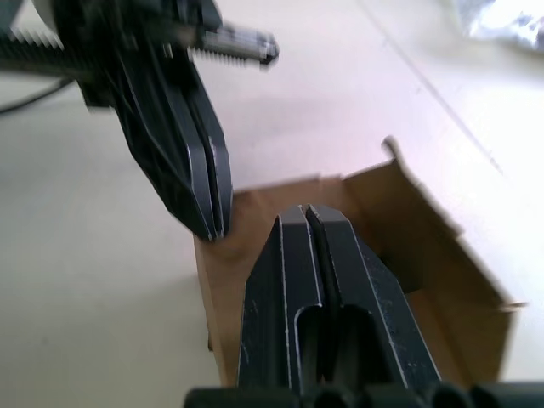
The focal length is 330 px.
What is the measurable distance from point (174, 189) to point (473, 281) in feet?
0.312

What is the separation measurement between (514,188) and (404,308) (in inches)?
9.23

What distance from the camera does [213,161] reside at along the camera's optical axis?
11.9 centimetres

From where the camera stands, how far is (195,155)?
0.111m

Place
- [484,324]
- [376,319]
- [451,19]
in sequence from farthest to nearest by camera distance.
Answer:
[451,19] > [484,324] > [376,319]

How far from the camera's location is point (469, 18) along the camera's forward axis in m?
0.407

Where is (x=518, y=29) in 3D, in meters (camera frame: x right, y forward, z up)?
(0.274, 0.367, 0.191)

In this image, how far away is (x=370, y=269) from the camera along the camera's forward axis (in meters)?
0.065

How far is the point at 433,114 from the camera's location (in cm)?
29.1

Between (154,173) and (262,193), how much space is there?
4.3 centimetres

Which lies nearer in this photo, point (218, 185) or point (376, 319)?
point (376, 319)

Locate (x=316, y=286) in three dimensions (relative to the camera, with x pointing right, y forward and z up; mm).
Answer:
(8, 63, -16)

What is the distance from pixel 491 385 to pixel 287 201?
95 millimetres

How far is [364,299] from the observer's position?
0.198ft

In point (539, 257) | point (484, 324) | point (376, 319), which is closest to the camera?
point (376, 319)

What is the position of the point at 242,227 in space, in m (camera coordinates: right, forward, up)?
(-0.011, 0.122, -0.010)

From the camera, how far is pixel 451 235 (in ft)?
0.329

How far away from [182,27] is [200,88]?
2.2 centimetres

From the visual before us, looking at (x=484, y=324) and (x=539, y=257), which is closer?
(x=484, y=324)

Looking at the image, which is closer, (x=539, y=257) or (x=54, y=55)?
(x=54, y=55)

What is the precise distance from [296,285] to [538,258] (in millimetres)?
208

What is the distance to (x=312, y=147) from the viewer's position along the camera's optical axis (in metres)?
0.246

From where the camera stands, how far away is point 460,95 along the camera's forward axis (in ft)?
1.025
